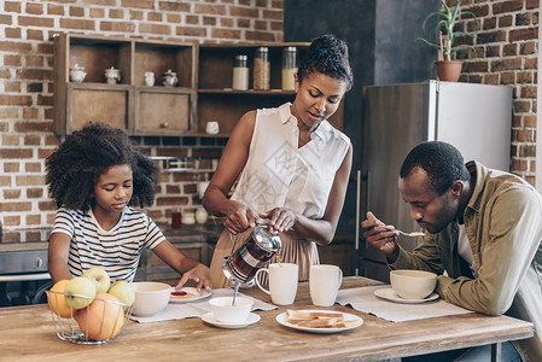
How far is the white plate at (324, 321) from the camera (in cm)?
193.6
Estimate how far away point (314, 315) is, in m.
2.010
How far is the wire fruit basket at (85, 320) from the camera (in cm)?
177.9
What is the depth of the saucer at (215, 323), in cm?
195.4
